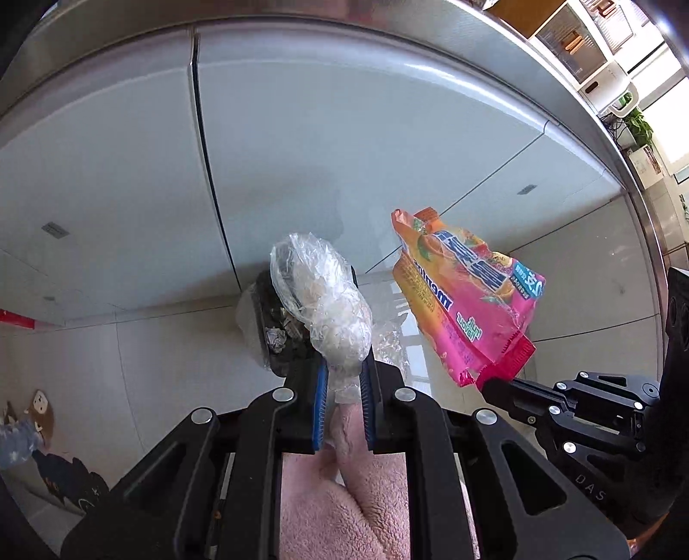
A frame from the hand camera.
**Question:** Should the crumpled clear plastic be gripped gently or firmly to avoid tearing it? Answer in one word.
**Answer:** Gently

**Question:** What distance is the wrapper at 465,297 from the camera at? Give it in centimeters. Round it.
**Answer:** 15

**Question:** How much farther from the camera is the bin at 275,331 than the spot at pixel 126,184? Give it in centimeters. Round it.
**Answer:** 43

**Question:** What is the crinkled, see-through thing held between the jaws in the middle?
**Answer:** Clear plastic wrap

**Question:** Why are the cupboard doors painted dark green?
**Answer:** The cupboard doors aren't dark green; they are a pale whitish grey.

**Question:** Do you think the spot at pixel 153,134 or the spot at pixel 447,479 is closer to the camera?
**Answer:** spot at pixel 447,479

